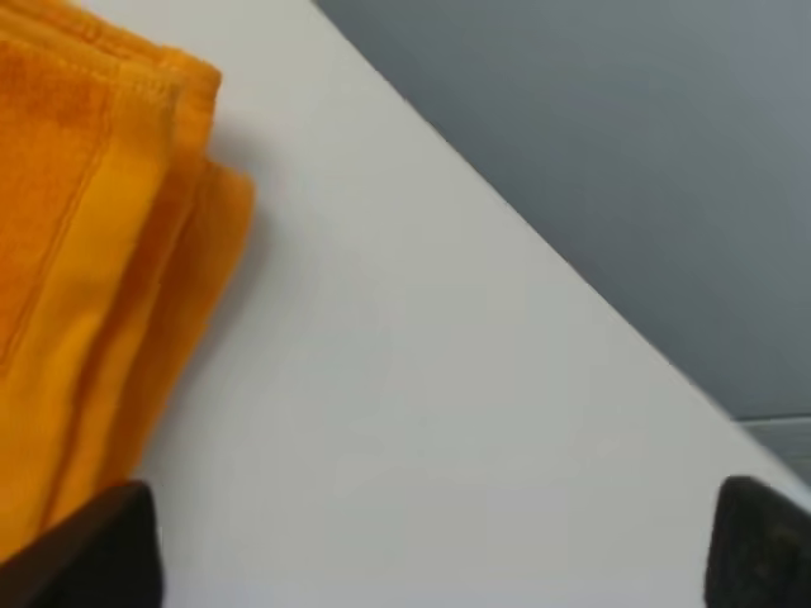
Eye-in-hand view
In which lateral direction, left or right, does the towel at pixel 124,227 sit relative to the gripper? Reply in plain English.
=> Left, no doubt.
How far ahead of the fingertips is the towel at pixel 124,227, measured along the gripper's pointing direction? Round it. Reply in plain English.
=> Around 9 centimeters forward.
